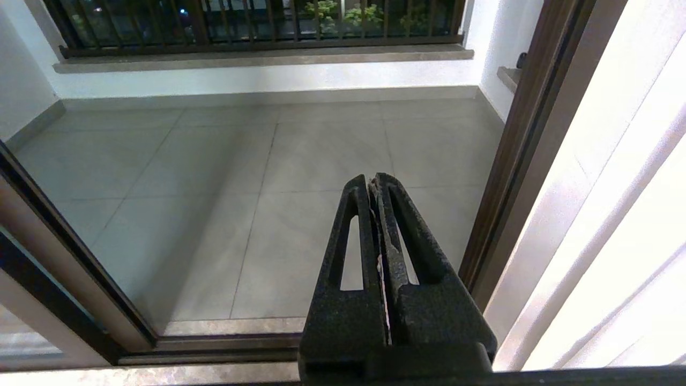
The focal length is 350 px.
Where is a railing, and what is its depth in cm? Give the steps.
Position in the image: (108, 27)
Edges: (59, 28), (457, 28)
Size in pixels = 457 - 59 = 398 px
Actual size ≈ 219.9 cm
Distance = focal length * actual size / size in pixels = 350 * 219.9 / 398 = 193.4 cm
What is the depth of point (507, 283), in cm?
75.0
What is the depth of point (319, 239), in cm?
118.6
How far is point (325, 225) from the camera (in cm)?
122.8
